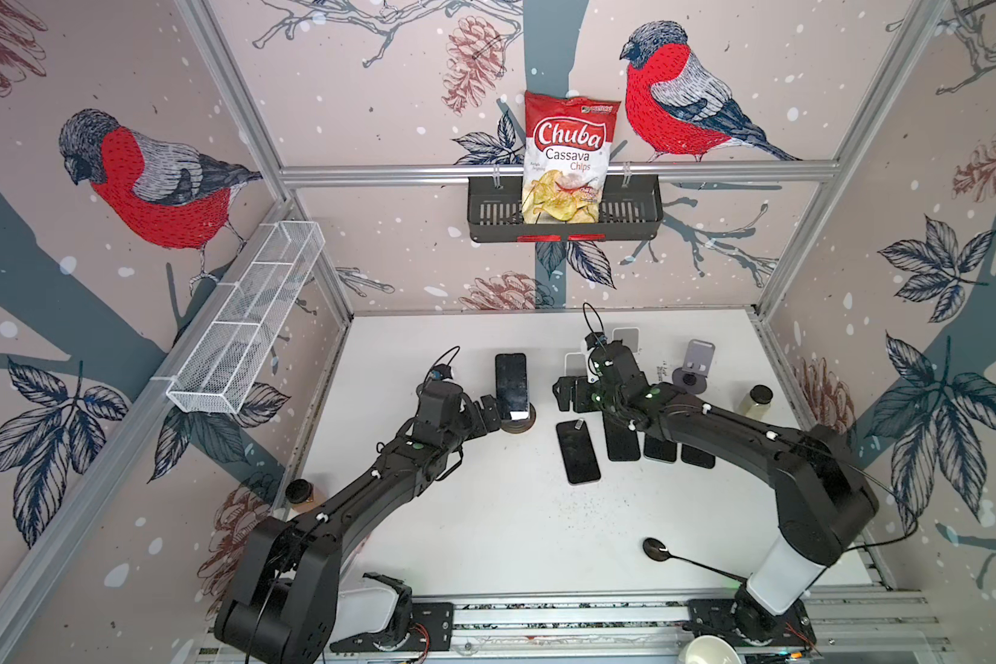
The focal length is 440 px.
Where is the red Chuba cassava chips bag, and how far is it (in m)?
(566, 140), 0.845 m
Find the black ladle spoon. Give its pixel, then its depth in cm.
(655, 549), 81.0 cm
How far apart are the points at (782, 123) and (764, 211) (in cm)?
20.5
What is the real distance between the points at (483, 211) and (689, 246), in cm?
54.4
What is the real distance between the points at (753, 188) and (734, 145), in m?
0.12
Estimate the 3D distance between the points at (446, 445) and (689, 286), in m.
0.85
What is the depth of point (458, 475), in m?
0.74
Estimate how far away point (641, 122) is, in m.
0.91
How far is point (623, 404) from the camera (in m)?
0.70
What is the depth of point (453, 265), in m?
1.17
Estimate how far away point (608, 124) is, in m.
0.84
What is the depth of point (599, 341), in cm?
80.4
